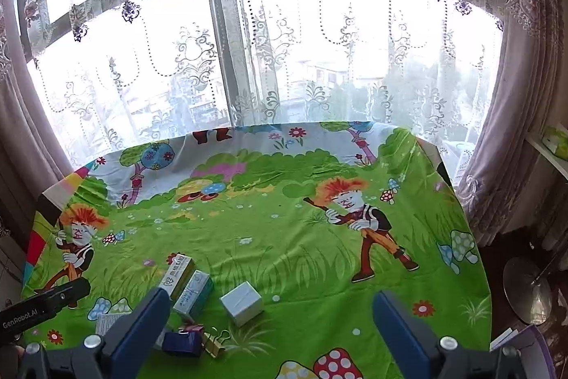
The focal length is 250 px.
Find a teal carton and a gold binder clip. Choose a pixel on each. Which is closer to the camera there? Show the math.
Teal carton: at (195, 295), depth ≈ 31.8 cm
Gold binder clip: at (214, 343), depth ≈ 28.0 cm
Comparison: 28.0 < 31.8
Answer: gold binder clip
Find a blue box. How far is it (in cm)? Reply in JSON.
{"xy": [183, 343], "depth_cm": 27.2}
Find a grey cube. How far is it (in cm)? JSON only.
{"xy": [242, 303], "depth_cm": 29.5}
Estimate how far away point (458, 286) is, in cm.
29.4
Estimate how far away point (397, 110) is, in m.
0.664
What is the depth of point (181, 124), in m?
0.708
